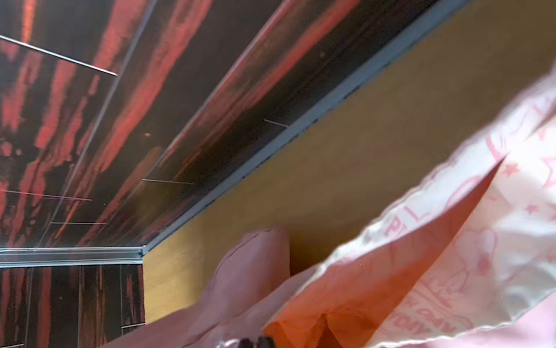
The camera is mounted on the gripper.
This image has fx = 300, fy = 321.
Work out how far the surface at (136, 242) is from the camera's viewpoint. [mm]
approximately 857 mm

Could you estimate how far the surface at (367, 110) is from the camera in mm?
approximately 402 mm

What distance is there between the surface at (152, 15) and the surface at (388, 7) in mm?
approximately 261 mm

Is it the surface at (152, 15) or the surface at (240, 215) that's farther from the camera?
the surface at (240, 215)

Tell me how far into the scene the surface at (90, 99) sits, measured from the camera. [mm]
approximately 338 mm

